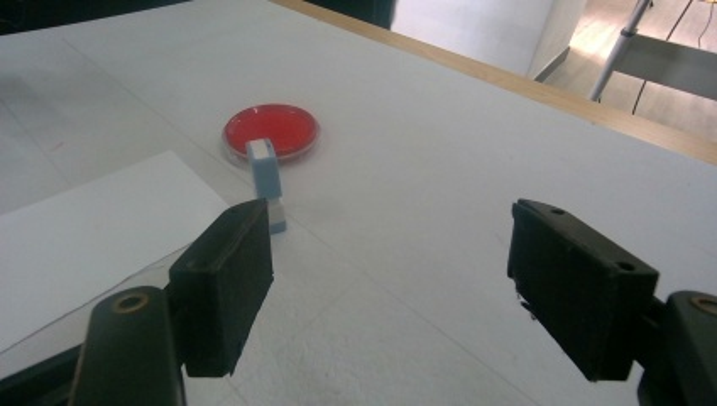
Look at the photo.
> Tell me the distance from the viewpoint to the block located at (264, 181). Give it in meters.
0.210 meters
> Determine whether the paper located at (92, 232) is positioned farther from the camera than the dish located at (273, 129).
No
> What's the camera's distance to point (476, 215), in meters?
0.262 meters
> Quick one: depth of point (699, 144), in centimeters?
38.9 centimeters
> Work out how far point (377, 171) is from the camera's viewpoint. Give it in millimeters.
292 millimeters
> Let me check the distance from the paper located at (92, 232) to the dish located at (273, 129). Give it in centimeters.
14.8 centimeters
